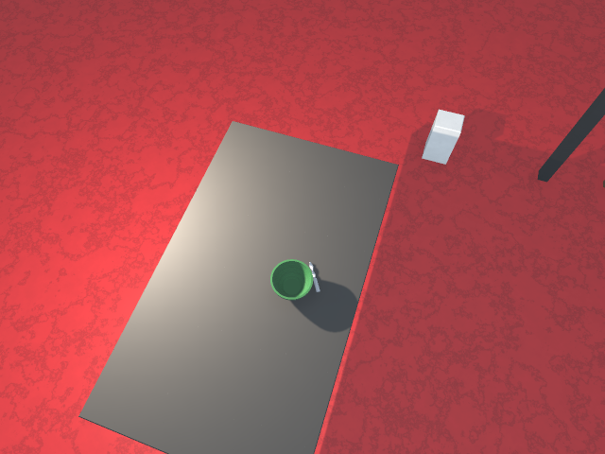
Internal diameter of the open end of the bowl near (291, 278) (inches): 4 inches
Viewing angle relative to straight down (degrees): 28°
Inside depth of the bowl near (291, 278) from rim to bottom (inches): 2 inches
